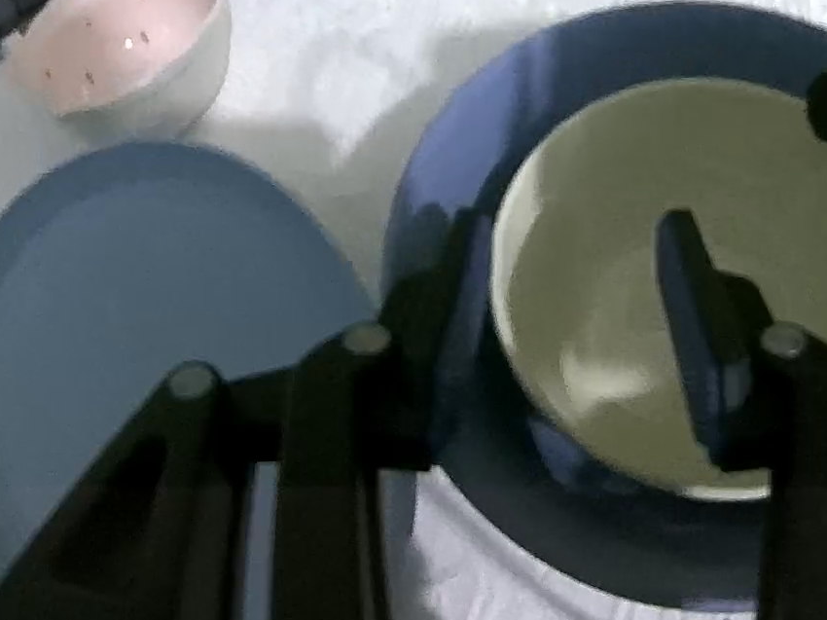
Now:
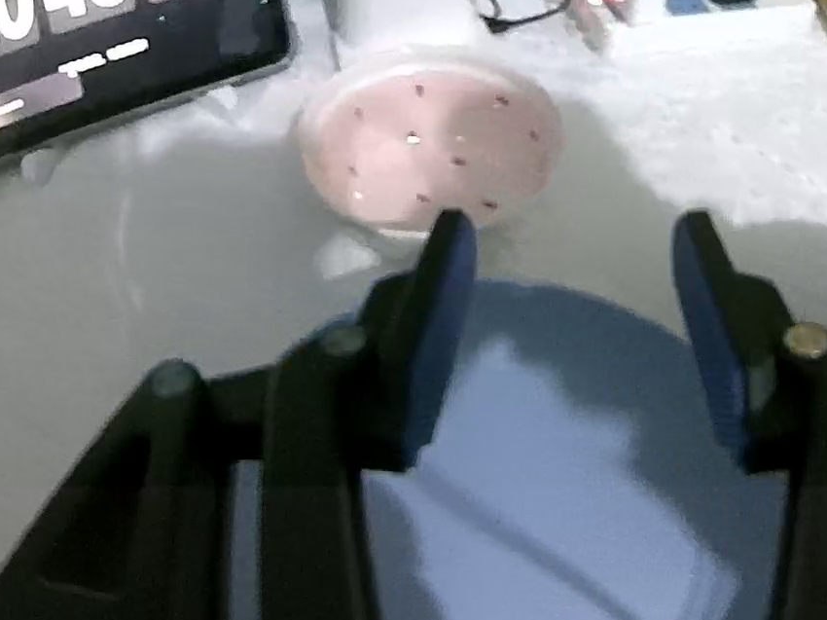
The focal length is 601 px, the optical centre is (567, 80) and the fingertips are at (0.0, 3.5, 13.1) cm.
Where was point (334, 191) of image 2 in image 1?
[62, 98]
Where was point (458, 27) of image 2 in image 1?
out of view
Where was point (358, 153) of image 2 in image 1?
[94, 60]
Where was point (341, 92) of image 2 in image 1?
[68, 9]
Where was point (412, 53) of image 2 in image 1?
out of view
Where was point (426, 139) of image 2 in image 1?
[154, 35]
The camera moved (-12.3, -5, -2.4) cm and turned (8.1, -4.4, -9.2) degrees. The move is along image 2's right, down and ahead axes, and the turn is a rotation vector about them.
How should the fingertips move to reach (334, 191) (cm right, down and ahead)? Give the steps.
In image 1: (62, 98)
Lens distortion: too large to triangulate
Estimated depth ~ 25.3 cm
Right of the camera ~ -10.5 cm
Down from the camera ~ 5.0 cm
Offset = (right, down, depth) - fingertips = (-10.5, 5.0, 25.3) - (0.0, 3.5, 13.1) = (-10.5, 1.5, 12.2) cm
Between the fingers? no
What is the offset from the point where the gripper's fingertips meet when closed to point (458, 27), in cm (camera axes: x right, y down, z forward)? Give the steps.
In image 1: out of view, so can't triangulate
Estimated depth ~ 38.2 cm
Right of the camera = (x - centre x) * depth / focal length = (458 - 567) * 38.2 / 601 = -6.9 cm
Down from the camera = (y - centre y) * depth / focal length = (27 - 80) * 38.2 / 601 = -3.4 cm
Offset = (right, down, depth) - fingertips = (-6.9, -3.4, 38.2) - (0.0, 3.5, 13.1) = (-6.9, -6.9, 25.1) cm
Between the fingers? no
